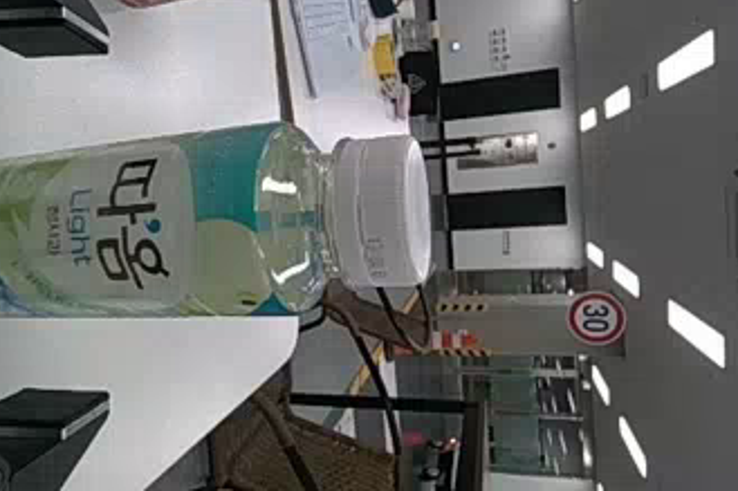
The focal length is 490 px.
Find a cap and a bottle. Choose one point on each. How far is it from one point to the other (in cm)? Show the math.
Cap: pixel (380, 178), depth ≈ 11.9 cm
Bottle: pixel (205, 223), depth ≈ 11.8 cm
Offset in the image plane ≈ 4.4 cm
Depth offset = 11.9 - 11.8 = 0.1 cm
Straight-line distance = √(offset in the image plane² + depth offset²) = √(4.4² + 0.1²) = 4.4 cm
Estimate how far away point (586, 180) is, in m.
8.502
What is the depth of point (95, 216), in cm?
12.7
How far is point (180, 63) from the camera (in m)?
0.347
